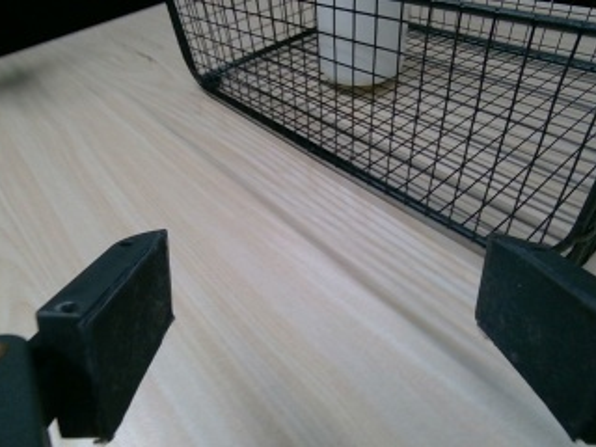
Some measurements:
From the camera, how far is the spot at (323, 129)? ~29cm.
The spot at (230, 90) is how far from the spot at (425, 222)? ~22cm.
Which is the closer of the two, the spot at (311, 103) or the spot at (425, 222)? The spot at (425, 222).
